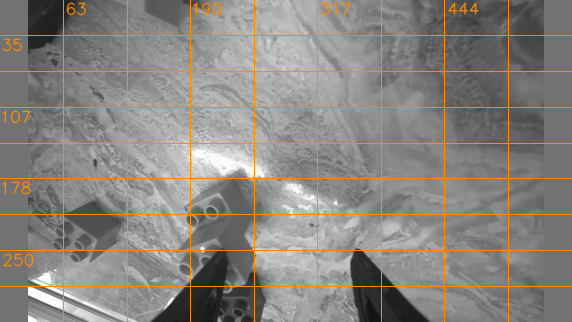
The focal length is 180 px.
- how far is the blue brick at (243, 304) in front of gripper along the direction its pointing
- 13 mm
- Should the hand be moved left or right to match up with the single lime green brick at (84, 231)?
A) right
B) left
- B) left
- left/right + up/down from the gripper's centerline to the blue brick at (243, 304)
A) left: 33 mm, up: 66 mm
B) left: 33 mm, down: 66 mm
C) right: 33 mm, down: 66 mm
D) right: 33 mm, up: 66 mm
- B) left: 33 mm, down: 66 mm
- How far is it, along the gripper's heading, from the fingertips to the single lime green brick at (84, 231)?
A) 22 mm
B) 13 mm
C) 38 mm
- C) 38 mm
